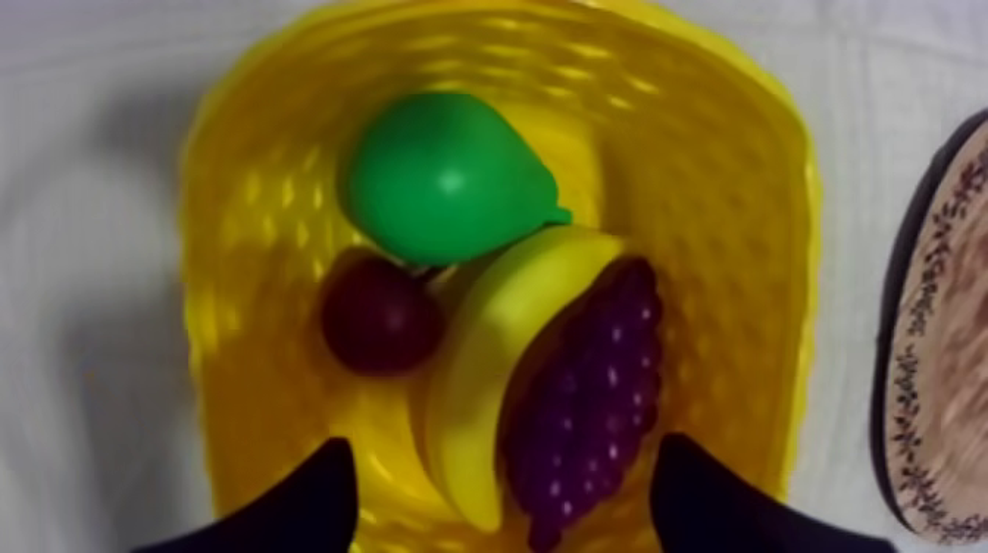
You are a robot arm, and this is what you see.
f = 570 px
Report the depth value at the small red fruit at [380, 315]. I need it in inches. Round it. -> It's about 9 in away.
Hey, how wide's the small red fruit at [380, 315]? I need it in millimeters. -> Probably around 47 mm.
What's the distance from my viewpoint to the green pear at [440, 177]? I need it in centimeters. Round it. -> Maybe 20 cm.
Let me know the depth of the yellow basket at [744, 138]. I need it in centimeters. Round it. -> It's 17 cm away.
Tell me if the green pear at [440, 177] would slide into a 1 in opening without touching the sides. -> No.
